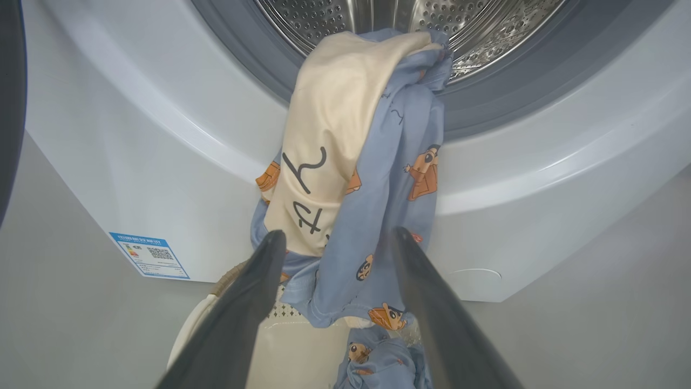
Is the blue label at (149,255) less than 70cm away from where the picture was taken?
yes
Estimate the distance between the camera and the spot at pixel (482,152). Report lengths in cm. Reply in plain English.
Measured from the camera, the spot at pixel (482,152) is 24.6cm away.
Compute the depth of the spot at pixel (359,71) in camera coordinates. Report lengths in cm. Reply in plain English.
Measured from the camera, the spot at pixel (359,71) is 19.6cm away.
